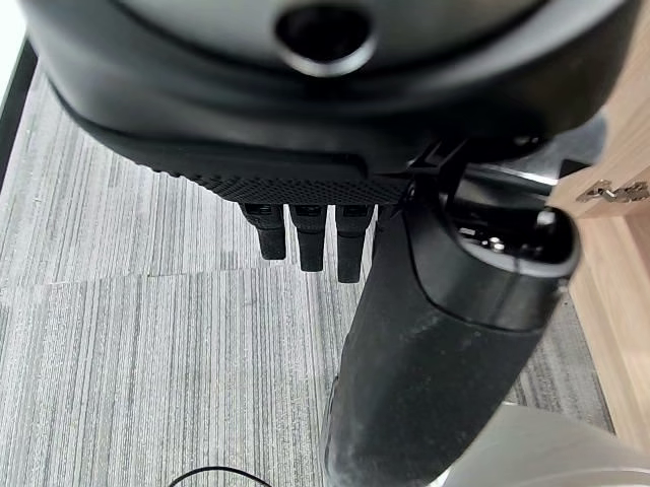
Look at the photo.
the depth at pixel 41,361?
(A) 0.174 m
(B) 0.847 m
(C) 0.500 m
(D) 0.295 m
(C)
the depth at pixel 496,196?
(A) 0.089 m
(B) 0.057 m
(B)
the depth at pixel 92,172?
(A) 0.621 m
(B) 0.372 m
(C) 0.223 m
(D) 1.036 m
(A)
